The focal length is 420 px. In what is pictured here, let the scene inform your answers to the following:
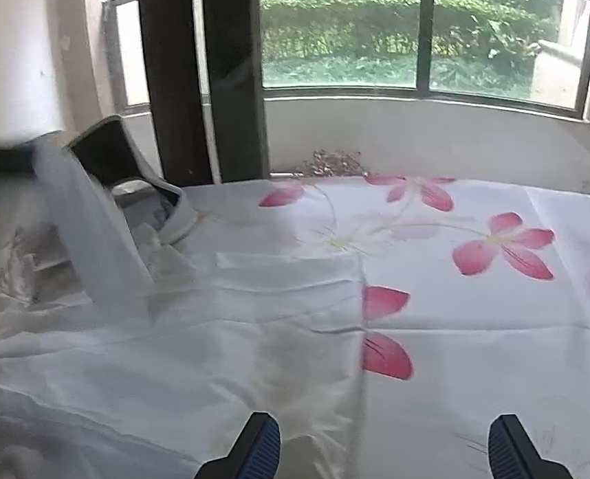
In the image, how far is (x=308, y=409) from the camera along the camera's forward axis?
201 mm

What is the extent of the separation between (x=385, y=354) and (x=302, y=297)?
74 millimetres

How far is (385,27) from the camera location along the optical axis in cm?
162.4

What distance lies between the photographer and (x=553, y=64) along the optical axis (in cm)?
151.9

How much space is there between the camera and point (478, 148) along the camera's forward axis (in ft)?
5.48

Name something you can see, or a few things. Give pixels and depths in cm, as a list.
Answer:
- large white garment (114, 383): 23.2 cm
- bed (527, 342): 21.8 cm

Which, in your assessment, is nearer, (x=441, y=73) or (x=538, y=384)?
(x=538, y=384)

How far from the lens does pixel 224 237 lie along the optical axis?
0.37 m

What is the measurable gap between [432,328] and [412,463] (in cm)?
9.4

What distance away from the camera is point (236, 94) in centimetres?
48.3

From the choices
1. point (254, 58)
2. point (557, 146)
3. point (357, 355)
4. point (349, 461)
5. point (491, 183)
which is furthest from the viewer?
point (557, 146)

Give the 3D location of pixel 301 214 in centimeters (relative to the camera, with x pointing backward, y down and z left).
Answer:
(-38.9, -2.3, -0.6)

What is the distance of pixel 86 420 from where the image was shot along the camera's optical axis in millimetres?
211

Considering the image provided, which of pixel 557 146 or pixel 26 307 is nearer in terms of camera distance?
pixel 26 307

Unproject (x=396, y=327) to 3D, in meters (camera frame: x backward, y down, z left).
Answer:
(-0.248, 0.053, -0.061)

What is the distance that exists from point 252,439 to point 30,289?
33.7 centimetres

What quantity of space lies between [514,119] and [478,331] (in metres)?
1.65

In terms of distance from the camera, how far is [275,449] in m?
0.11
